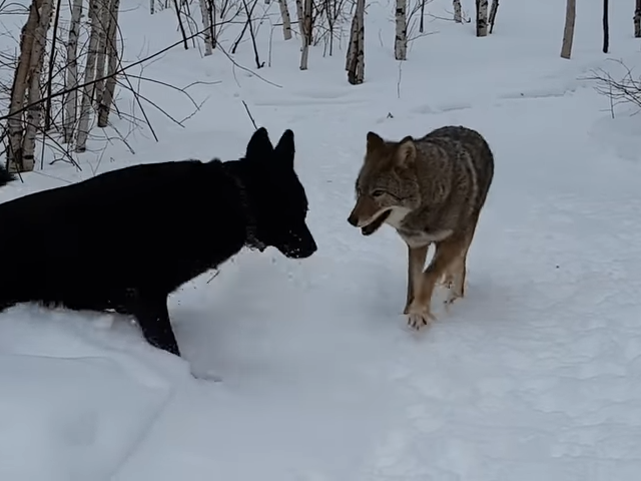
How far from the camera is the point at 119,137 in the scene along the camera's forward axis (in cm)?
864

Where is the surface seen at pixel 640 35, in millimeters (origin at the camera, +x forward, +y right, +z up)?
(17487, 8028, 5137)

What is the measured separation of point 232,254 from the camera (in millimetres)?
3843

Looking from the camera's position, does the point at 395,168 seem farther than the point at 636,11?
No

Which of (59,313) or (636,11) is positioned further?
(636,11)

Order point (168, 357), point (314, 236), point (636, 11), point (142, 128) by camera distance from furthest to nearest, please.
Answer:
point (636, 11) → point (142, 128) → point (314, 236) → point (168, 357)

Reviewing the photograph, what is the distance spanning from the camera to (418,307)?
413cm

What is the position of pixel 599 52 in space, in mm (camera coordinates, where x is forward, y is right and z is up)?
(15492, 6203, 4175)

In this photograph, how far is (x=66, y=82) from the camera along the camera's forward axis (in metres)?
8.42

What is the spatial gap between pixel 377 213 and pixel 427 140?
0.81 metres

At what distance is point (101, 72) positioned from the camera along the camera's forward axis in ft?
31.0

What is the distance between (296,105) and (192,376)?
8511 mm

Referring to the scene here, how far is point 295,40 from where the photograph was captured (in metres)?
17.1

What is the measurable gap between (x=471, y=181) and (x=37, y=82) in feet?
15.8

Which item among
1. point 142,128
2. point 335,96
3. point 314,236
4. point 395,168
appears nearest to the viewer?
point 395,168

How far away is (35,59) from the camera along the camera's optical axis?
688 centimetres

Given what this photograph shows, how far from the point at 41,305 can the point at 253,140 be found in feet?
4.70

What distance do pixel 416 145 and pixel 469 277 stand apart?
123 cm

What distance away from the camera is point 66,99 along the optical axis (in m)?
8.18

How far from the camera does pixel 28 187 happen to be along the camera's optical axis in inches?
238

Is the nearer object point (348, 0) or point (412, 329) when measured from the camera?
point (412, 329)

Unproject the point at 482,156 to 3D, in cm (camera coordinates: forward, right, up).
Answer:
(478, 111, 57)

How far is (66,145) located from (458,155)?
545cm
